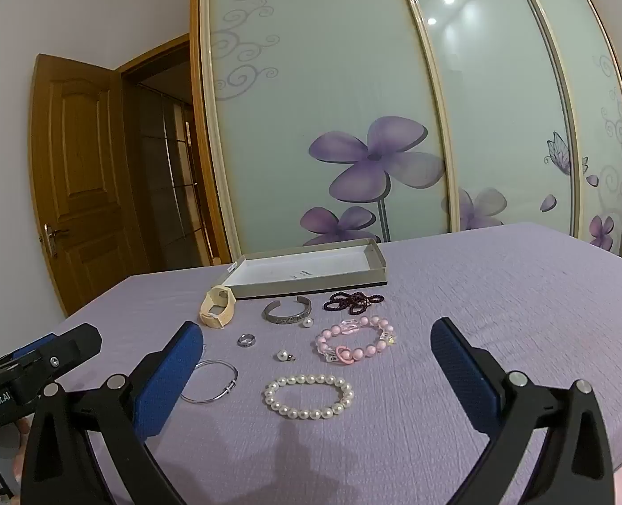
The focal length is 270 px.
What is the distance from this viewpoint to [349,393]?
21.3 centimetres

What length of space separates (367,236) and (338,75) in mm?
582

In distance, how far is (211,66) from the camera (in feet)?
2.62

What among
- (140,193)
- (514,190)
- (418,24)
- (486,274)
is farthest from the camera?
(140,193)

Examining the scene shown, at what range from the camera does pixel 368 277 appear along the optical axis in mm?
410

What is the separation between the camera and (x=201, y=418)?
0.20 meters

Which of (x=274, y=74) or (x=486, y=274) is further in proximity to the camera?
(x=274, y=74)

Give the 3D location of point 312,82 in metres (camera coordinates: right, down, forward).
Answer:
(0.002, -0.579, 0.811)

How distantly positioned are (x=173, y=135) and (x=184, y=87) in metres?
0.52

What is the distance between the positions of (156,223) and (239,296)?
1.95 meters

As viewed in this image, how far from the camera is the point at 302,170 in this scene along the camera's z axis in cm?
90.6

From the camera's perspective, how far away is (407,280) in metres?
0.41

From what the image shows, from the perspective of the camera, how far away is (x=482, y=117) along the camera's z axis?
81.3 cm

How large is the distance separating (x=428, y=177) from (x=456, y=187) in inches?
4.63

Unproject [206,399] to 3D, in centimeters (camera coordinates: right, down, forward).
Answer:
(-10.2, 14.3, 22.5)

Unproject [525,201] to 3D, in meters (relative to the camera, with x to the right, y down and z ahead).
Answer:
(0.925, -0.213, 0.902)

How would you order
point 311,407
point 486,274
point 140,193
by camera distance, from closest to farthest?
point 311,407, point 486,274, point 140,193

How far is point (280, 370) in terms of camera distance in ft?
0.85

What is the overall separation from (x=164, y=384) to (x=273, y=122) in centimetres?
93.0

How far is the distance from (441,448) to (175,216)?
2.65 m

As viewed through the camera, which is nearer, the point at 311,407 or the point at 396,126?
the point at 311,407

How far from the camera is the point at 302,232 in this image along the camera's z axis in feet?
3.18

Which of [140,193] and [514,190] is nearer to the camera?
[514,190]
